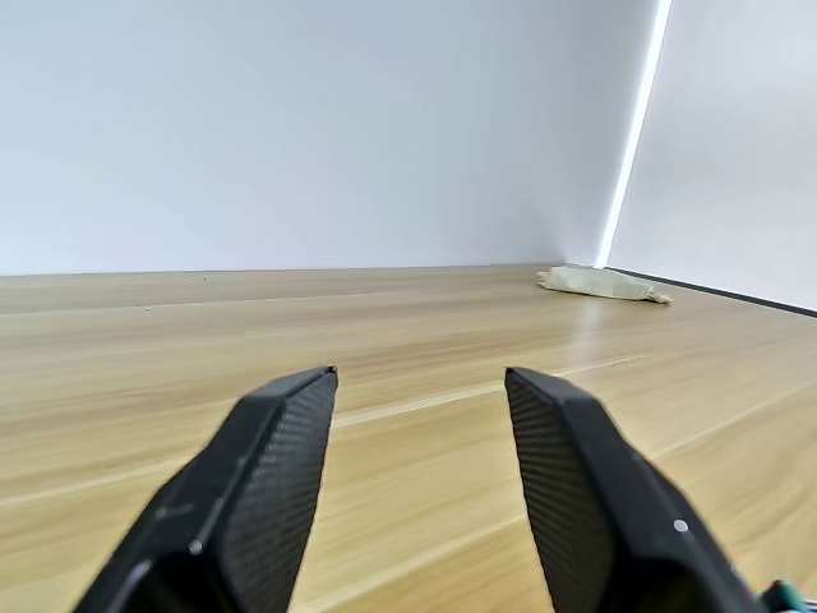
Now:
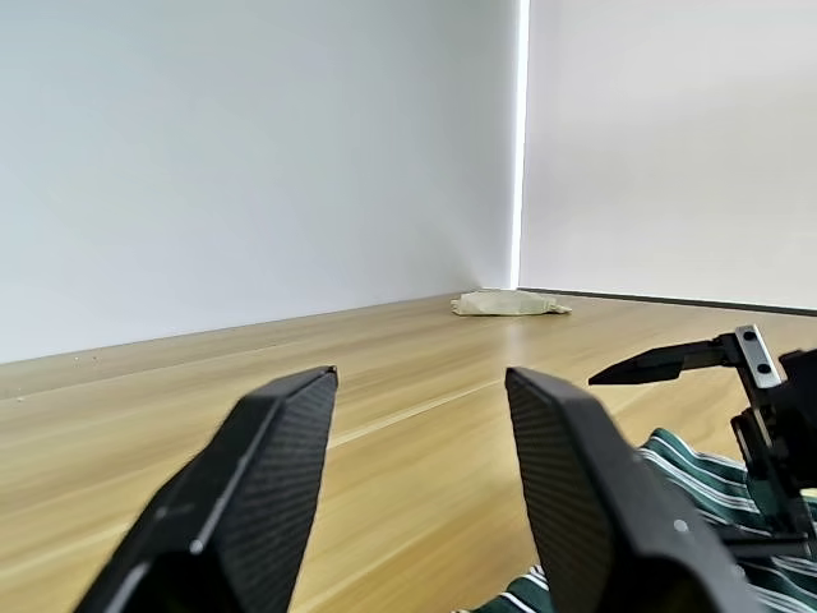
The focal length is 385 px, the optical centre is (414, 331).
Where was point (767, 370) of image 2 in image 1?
out of view
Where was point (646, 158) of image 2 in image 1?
[790, 143]
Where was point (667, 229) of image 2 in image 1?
[797, 226]
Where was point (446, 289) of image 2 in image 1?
[530, 258]
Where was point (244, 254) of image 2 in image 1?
[343, 198]
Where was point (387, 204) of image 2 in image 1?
[487, 161]
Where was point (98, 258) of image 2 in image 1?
[216, 186]
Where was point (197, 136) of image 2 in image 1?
[316, 69]
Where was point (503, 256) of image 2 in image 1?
[597, 231]
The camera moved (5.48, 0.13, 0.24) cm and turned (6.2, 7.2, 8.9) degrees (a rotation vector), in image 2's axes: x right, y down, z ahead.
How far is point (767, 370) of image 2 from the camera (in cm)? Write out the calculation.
In image 1: out of view, so can't triangulate
Estimated depth ≈ 19.9 cm
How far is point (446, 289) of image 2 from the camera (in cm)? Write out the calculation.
In image 1: (530, 258)
Lens distortion: small
Corrected for the turn = (530, 258) rotated by (-6.2, -7.2, -8.9) degrees = (469, 289)
Parallax in x = 469 - 446 = 23 px
Pixels from centre = 469 - 414 = 55 px
Depth = (focal length * move right - pixels from centre * move ahead) / parallax = (385 * 5.48 - 55 * 0.24) / 23 = (2109.8 - 13.2) / 23 = 2096.6 / 23 = 91.2 cm
